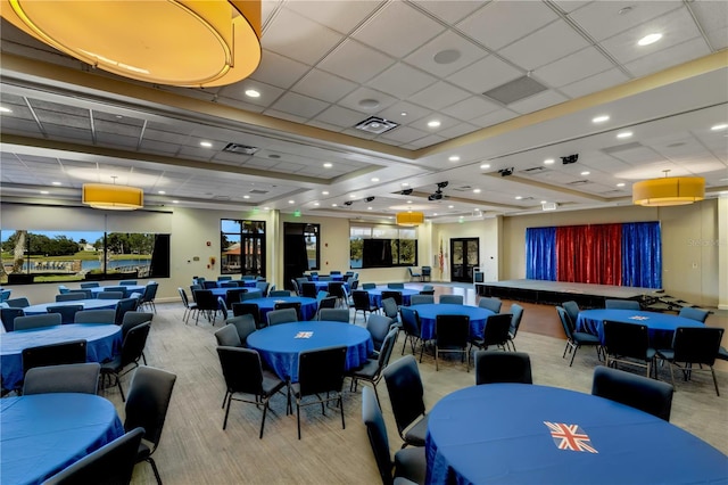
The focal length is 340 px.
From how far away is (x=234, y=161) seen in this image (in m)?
7.30

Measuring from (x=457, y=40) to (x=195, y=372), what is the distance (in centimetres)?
566

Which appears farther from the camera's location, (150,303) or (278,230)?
(278,230)

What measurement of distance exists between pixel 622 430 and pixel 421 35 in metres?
3.38

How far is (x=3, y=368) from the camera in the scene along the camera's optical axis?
3438 mm

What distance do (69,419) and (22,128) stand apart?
5.46 meters

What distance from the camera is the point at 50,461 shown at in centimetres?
172

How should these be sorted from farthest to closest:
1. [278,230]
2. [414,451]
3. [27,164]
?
[278,230] > [27,164] > [414,451]

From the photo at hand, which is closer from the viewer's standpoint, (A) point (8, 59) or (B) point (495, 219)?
(A) point (8, 59)

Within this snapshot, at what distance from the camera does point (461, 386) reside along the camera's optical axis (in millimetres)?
4633

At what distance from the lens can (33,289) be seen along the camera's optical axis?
10.5m

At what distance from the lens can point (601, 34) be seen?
3.07 meters

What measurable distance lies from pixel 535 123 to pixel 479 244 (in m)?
13.8

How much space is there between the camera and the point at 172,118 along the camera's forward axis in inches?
180

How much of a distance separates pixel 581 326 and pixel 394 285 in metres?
4.55

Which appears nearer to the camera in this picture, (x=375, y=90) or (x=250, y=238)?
(x=375, y=90)

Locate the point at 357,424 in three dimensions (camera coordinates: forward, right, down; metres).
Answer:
(3.69, -0.07, 1.98)

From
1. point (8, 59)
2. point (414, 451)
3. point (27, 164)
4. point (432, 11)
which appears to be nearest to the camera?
point (414, 451)

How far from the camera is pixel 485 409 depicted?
7.32 ft

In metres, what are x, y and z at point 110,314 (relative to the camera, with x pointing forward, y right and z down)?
(5.09, -3.82, 1.09)

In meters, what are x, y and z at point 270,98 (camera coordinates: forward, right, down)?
(4.39, -1.22, -1.87)

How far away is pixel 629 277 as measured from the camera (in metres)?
12.5

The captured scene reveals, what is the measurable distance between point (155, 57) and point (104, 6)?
1.12 ft
